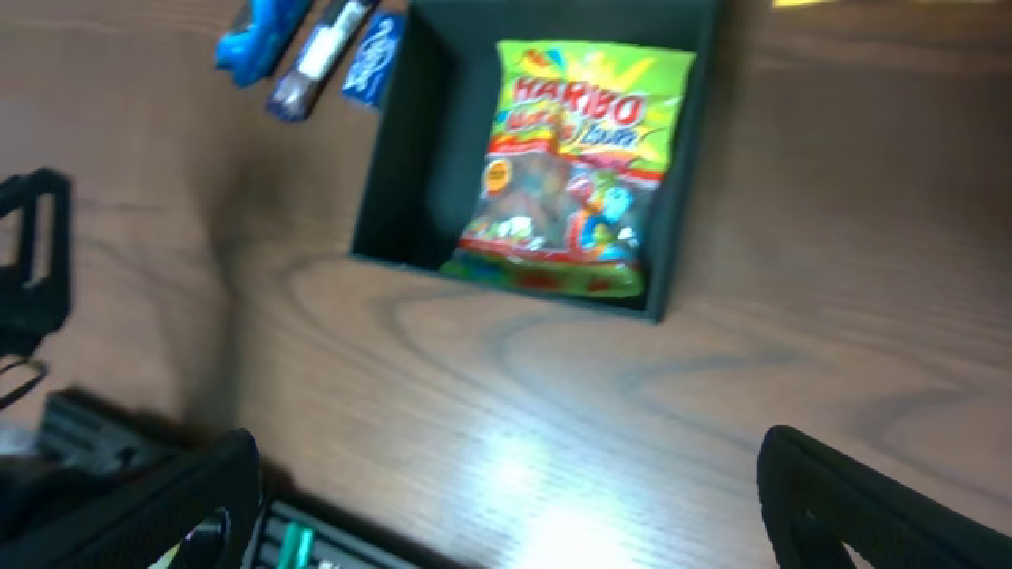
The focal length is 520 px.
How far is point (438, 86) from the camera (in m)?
0.395
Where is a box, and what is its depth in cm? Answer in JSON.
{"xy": [422, 187], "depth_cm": 40.6}
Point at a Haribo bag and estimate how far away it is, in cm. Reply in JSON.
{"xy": [577, 158], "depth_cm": 35.3}
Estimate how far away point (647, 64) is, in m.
0.322
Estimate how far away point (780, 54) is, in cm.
33.4
